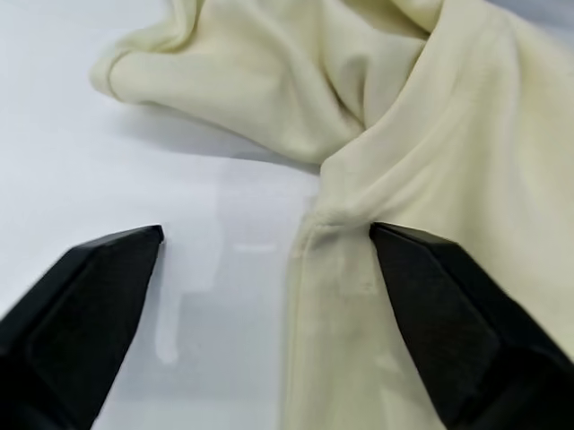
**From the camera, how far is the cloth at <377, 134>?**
9.6 cm

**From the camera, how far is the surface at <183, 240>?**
10.3 cm

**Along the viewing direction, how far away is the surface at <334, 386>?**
8.5 cm

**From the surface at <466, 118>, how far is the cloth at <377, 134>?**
3.8 cm

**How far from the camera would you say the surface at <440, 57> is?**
10.3 cm

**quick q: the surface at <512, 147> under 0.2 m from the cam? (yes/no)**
yes

